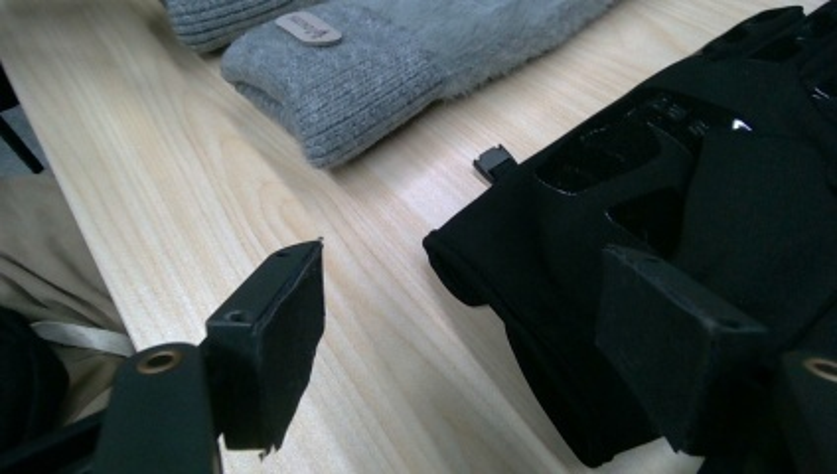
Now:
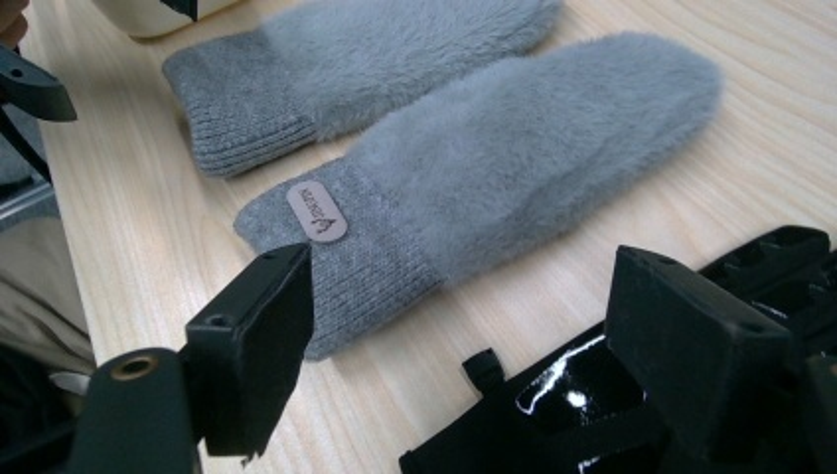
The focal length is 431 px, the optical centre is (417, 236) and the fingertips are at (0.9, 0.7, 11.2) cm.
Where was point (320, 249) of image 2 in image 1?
[317, 50]
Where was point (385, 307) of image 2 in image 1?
[390, 100]
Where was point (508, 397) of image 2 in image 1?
[524, 173]
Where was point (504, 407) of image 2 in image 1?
[521, 182]
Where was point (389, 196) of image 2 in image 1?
[379, 16]
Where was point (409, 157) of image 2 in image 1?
out of view
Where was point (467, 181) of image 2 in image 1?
out of view
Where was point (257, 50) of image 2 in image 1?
out of view
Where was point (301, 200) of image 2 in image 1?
[291, 22]
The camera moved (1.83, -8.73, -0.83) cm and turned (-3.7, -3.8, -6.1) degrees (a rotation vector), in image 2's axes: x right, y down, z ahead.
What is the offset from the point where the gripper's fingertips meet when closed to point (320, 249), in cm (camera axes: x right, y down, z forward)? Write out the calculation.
Match in image 1: (317, 50)
Lens distortion: small
Corrected for the turn = (317, 50) rotated by (3.7, 3.8, 6.1) degrees = (366, 10)
Disparity in y = 10 - 249 = -239 px
Pixels from centre = 10 - 236 = -226 px
Depth = (focal length * move down - pixels from centre * move ahead) / disparity = (431 * (-8.73) - (-226) * (-0.83)) / (-239) = (-3762.63 - 187.58) / (-239) = -3950.21 / (-239) = 16.5 cm
Right of the camera = (x - centre x) * depth / focal length = (320 - 417) * 16.5 / 431 = -3.7 cm
Down from the camera = (y - centre y) * depth / focal length = (249 - 236) * 16.5 / 431 = 0.5 cm
From the fingertips = (right, down, depth) - fingertips = (-3.7, 0.5, 16.5) - (0.9, 0.7, 11.2) = (-4.6, -0.2, 5.3) cm
Between the fingers? no
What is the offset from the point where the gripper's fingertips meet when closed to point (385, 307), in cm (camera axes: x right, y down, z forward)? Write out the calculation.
Match in image 1: (390, 100)
Lens distortion: small
Corrected for the turn = (390, 100) rotated by (3.7, 3.8, 6.1) degrees = (435, 68)
Disparity in y = 68 - 307 = -239 px
Pixels from centre = 68 - 236 = -168 px
Depth = (focal length * move down - pixels from centre * move ahead) / disparity = (431 * (-8.73) - (-168) * (-0.83)) / (-239) = (-3762.63 - 139.44) / (-239) = -3902.07 / (-239) = 16.3 cm
Right of the camera = (x - centre x) * depth / focal length = (385 - 417) * 16.3 / 431 = -1.2 cm
Down from the camera = (y - centre y) * depth / focal length = (307 - 236) * 16.3 / 431 = 2.7 cm
From the fingertips = (right, down, depth) - fingertips = (-1.2, 2.7, 16.3) - (0.9, 0.7, 11.2) = (-2.1, 2.0, 5.1) cm
Between the fingers? no
